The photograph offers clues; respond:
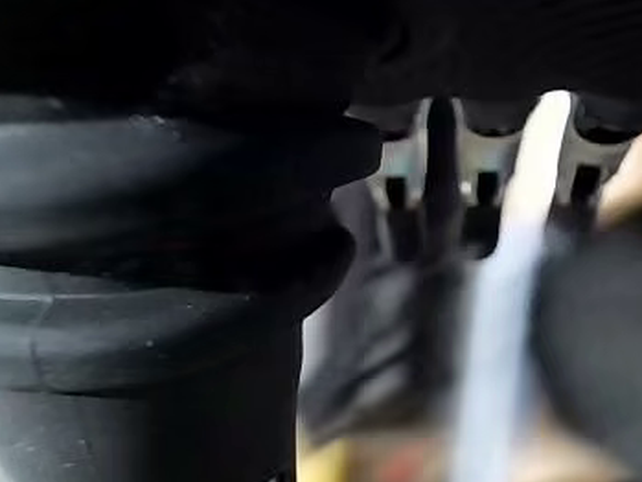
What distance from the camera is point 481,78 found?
0.292 ft

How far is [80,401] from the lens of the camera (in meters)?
0.07

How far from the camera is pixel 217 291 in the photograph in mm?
69

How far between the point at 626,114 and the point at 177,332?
8.5 centimetres

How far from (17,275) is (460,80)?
0.07 metres

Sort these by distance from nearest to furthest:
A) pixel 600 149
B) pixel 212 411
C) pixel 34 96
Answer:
1. pixel 34 96
2. pixel 212 411
3. pixel 600 149

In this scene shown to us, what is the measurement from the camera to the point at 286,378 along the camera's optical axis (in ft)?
0.28

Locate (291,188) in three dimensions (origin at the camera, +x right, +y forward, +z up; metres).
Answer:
(-0.003, 0.067, 0.006)

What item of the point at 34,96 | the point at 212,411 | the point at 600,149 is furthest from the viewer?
the point at 600,149

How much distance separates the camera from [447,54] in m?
0.08

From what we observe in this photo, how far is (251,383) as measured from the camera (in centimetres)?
8.0

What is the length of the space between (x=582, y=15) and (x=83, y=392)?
0.08 meters

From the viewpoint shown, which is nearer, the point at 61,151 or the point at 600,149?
the point at 61,151

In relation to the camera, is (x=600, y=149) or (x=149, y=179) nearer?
(x=149, y=179)

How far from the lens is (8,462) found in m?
0.08

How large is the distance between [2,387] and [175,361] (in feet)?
0.07

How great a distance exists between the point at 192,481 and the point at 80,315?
0.03 meters

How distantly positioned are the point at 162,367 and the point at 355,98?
0.05 metres

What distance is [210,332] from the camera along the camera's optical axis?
70mm

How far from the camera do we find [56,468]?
7.7 cm

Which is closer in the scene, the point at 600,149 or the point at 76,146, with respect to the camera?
the point at 76,146

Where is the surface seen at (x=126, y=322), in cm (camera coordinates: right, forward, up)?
(-2.2, 6.7, -1.0)

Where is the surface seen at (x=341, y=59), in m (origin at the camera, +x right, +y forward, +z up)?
(0.003, 0.065, 0.020)
